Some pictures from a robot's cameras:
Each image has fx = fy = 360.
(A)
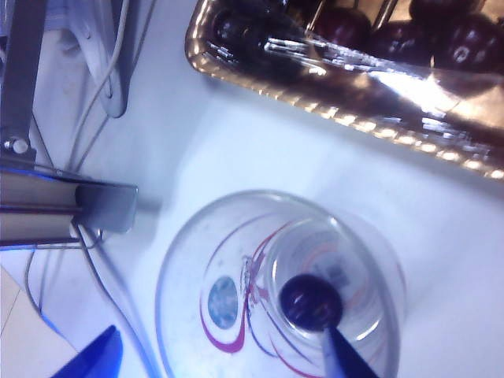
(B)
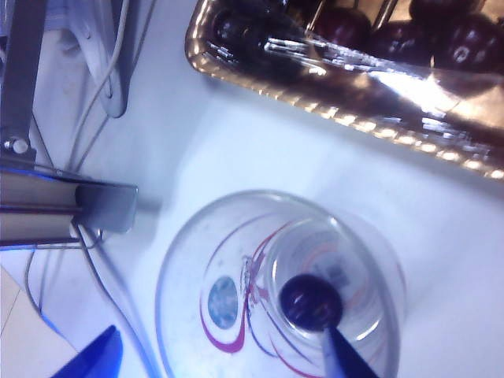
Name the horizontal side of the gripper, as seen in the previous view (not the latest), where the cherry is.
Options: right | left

right

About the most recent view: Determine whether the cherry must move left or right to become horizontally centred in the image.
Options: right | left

left

